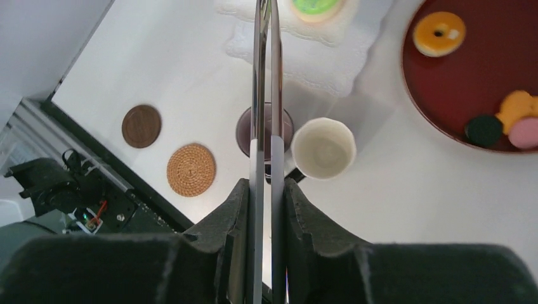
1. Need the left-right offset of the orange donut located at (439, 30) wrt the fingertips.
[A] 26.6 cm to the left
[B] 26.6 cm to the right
[B]
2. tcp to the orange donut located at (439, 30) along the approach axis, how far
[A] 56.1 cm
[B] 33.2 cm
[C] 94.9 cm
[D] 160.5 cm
[B]
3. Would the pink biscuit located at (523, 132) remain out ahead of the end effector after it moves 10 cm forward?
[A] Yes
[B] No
[A]
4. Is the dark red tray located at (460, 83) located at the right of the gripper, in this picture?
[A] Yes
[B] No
[A]
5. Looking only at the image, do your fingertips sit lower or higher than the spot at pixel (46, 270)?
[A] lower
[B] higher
[B]
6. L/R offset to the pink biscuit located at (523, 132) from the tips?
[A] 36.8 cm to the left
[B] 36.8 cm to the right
[B]
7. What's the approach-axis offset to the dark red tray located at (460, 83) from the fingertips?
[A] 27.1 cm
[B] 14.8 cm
[A]
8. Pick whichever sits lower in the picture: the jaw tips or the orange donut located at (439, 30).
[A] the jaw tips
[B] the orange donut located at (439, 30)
[A]
